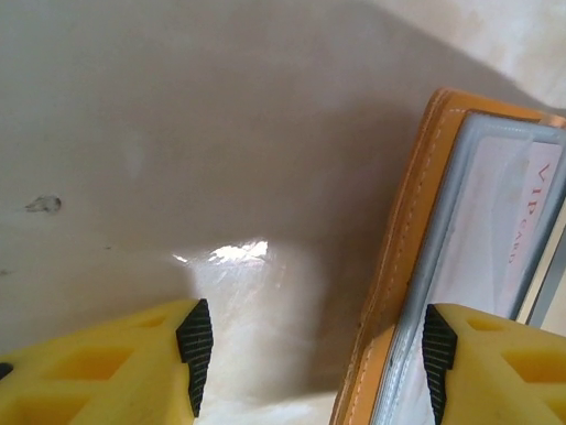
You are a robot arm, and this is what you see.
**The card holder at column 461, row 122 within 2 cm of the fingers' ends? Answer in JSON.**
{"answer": false}

